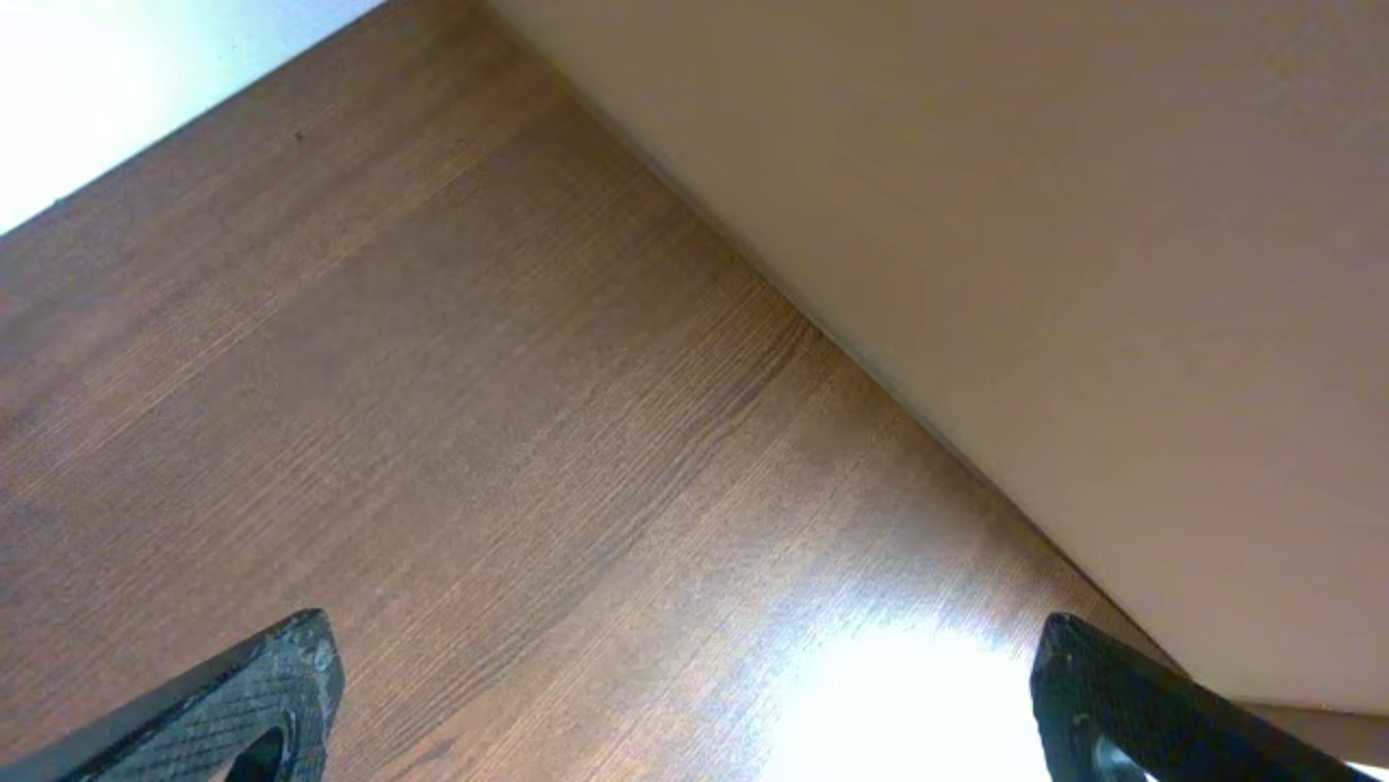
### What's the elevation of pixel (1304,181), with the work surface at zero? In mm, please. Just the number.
297

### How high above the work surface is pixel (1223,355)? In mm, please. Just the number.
220

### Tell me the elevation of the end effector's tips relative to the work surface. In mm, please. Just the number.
376

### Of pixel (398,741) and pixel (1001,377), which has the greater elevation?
pixel (1001,377)

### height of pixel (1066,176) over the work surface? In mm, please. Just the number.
234

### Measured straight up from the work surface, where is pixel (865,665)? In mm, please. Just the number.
0

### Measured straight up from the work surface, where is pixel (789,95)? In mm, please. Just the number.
153

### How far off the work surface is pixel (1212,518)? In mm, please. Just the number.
135

